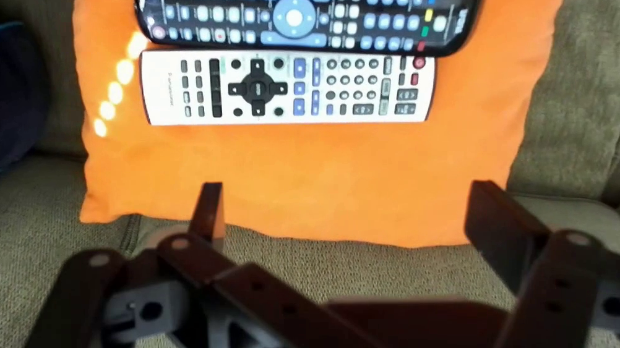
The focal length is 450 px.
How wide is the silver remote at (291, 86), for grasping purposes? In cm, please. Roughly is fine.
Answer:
Around 5 cm, I'd say.
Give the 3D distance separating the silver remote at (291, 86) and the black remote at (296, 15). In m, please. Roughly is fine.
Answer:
Roughly 0.05 m in a straight line.
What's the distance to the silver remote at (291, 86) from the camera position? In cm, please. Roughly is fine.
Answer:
The depth is 31 cm.
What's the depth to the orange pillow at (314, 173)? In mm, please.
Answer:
347 mm from the camera.
